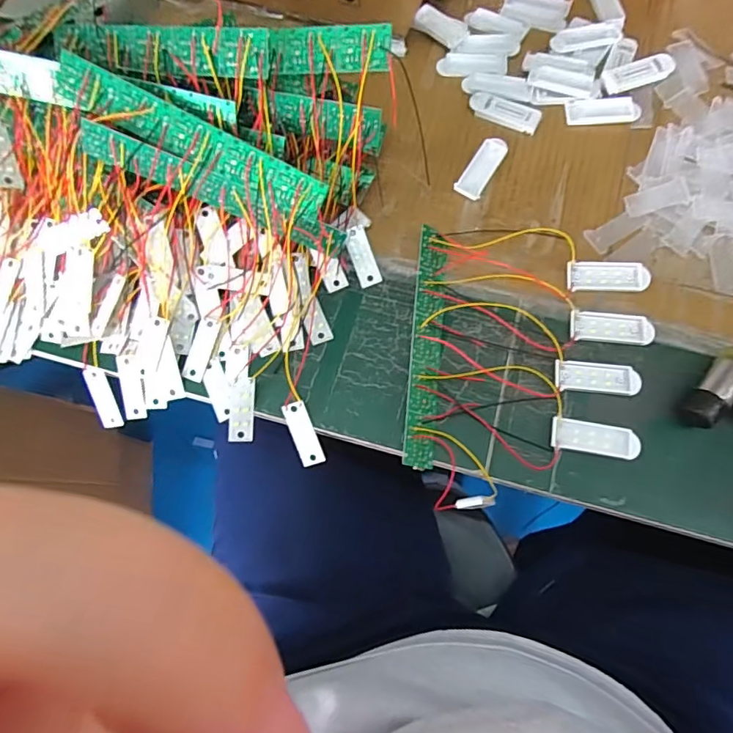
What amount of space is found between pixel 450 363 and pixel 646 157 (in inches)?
8.92

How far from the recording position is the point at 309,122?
1.063 feet

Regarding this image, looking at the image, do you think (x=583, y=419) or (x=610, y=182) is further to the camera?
(x=610, y=182)

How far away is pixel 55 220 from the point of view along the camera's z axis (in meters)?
0.34

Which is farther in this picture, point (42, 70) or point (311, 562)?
point (311, 562)

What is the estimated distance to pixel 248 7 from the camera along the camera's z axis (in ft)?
1.49

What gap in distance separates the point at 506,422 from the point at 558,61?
0.30 m

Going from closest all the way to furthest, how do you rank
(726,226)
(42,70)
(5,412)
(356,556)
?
(42,70) → (726,226) → (356,556) → (5,412)

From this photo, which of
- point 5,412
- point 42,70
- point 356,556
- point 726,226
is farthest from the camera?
point 5,412

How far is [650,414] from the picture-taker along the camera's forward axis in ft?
1.10

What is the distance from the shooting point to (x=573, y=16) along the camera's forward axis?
0.43 metres

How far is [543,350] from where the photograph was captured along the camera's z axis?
1.141 ft

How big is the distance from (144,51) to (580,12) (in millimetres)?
376

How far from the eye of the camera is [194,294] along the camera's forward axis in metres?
0.35

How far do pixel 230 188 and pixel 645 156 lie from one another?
316 mm

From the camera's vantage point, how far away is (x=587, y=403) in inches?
13.33

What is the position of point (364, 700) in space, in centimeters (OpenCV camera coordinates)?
(-0.1, 21.2, 31.0)

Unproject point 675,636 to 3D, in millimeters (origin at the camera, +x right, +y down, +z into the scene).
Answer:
(277, 242, 437)

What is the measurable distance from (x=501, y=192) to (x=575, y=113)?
9.2 centimetres

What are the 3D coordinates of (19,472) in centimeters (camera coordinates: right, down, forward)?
(-48.0, 14.6, 67.4)

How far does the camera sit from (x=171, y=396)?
35.2 centimetres

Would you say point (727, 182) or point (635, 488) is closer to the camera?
point (635, 488)

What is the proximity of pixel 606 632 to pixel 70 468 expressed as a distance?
74.4cm
